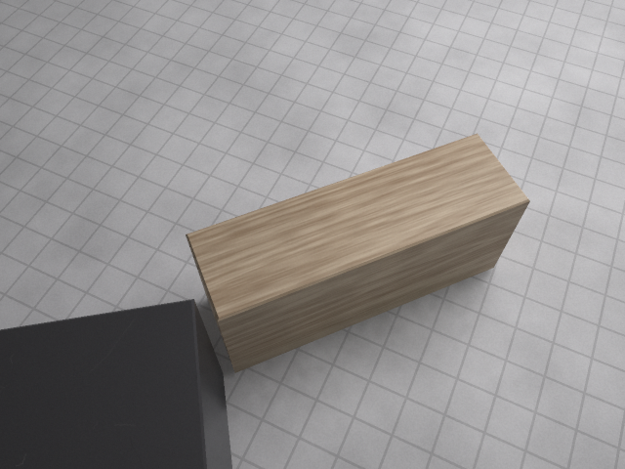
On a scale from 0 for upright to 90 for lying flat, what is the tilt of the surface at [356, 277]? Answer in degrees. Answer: 0
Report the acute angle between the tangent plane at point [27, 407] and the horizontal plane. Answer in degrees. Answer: 0
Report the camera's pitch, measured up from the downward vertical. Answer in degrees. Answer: 32
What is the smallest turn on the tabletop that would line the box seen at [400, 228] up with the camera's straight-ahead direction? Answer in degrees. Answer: 66
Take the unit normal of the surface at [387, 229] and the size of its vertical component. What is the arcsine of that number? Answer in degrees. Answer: 90
